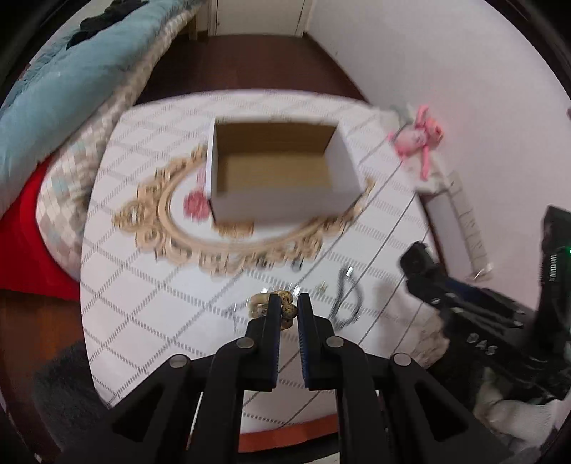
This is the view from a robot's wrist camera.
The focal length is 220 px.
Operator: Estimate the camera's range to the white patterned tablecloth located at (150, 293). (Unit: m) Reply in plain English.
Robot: The white patterned tablecloth located at (150, 293) lies at roughly 0.225m from the camera.
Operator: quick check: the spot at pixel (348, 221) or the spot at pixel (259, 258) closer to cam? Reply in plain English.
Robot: Of the spot at pixel (348, 221) and the spot at pixel (259, 258), the one in front from the camera's view is the spot at pixel (259, 258).
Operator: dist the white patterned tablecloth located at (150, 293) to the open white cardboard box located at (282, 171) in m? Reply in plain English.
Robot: The real-world distance between the white patterned tablecloth located at (150, 293) and the open white cardboard box located at (282, 171) is approximately 0.247m.
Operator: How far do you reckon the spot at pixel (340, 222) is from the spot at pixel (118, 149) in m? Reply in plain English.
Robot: The distance from the spot at pixel (340, 222) to the spot at pixel (118, 149) is 0.399m.
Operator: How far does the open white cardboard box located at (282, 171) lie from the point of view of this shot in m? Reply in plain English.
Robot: The open white cardboard box located at (282, 171) lies at roughly 0.312m from the camera.
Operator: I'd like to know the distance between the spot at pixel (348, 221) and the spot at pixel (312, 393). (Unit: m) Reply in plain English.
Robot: The straight-line distance between the spot at pixel (348, 221) and the spot at pixel (312, 393) is 0.239m.
